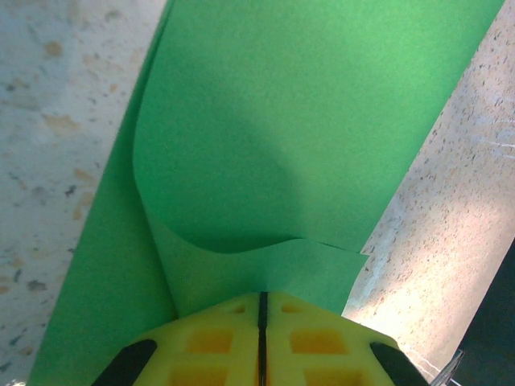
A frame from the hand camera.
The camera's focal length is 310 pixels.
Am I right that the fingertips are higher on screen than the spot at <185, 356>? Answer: yes
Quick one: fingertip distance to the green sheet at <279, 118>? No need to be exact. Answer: 6 centimeters
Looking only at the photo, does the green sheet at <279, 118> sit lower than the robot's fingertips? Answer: no
